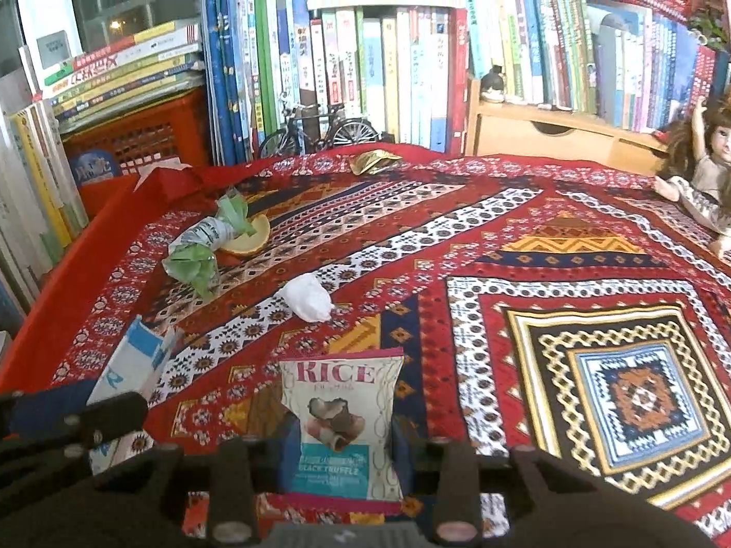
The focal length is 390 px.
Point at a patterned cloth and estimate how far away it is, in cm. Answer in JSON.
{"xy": [581, 269], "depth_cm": 34.1}
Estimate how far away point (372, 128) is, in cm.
49.7
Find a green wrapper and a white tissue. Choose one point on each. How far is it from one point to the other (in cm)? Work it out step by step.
Green wrapper: pixel (200, 247), depth ≈ 31.7 cm
White tissue: pixel (308, 302), depth ≈ 28.9 cm
Gap across the image ≈ 11.2 cm
Depth gap = 31.7 - 28.9 = 2.8 cm
Straight-line distance = sqrt(gap across the image^2 + depth gap^2) = sqrt(11.2^2 + 2.8^2) = 11.5 cm
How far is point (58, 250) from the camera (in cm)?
42.4
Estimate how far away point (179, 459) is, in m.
0.081
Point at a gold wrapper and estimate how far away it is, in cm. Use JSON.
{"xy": [373, 161], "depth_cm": 47.4}
